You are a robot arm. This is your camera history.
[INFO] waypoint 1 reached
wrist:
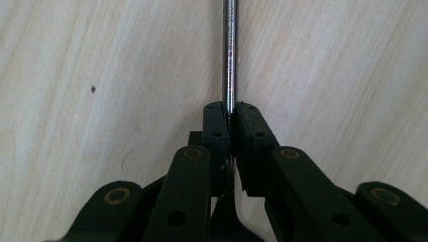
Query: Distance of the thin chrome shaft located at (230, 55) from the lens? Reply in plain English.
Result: Measured from the camera, the thin chrome shaft located at (230, 55) is 3.8in away.
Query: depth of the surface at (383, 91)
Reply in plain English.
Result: The surface at (383, 91) is at a depth of 4.6in.
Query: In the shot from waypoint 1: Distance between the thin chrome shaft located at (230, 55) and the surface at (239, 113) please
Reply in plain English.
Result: Between the thin chrome shaft located at (230, 55) and the surface at (239, 113), the distance is 1.0in.
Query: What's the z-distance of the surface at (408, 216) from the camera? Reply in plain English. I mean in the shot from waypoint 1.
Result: The surface at (408, 216) is at a depth of 2.0in.
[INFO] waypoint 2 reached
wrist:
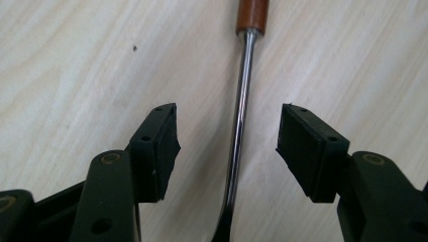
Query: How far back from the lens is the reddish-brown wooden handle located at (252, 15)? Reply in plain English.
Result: The depth of the reddish-brown wooden handle located at (252, 15) is 4.8in.
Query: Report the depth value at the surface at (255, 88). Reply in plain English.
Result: From the lens, the surface at (255, 88) is about 5.5in away.
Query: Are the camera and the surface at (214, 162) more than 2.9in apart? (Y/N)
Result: Y
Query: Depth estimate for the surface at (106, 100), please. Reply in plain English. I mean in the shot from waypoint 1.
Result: The surface at (106, 100) sits 4.4in from the camera.
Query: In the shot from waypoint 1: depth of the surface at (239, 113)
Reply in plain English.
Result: Seen from the camera, the surface at (239, 113) lies at a depth of 3.6in.
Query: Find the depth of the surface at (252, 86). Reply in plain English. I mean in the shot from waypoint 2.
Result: Along the camera's viewing axis, the surface at (252, 86) is 5.5in out.
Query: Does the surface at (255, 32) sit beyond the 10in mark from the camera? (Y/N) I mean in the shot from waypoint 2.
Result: N
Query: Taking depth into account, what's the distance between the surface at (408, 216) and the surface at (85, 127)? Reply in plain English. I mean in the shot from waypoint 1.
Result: From the surface at (408, 216) to the surface at (85, 127) it is 5.1in.
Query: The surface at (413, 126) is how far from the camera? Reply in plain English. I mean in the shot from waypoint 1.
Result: From where the picture was taken, the surface at (413, 126) is about 4.7in away.
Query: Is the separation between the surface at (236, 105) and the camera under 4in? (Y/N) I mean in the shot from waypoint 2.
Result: N
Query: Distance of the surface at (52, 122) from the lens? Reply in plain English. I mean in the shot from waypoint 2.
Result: The surface at (52, 122) is at a depth of 5.1in.
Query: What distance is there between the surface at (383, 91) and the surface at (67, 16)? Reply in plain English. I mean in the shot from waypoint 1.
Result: The distance separating the surface at (383, 91) and the surface at (67, 16) is roughly 6.5in.
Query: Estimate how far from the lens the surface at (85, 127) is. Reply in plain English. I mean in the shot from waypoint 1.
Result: The distance between the camera and the surface at (85, 127) comes out to 4.4in.
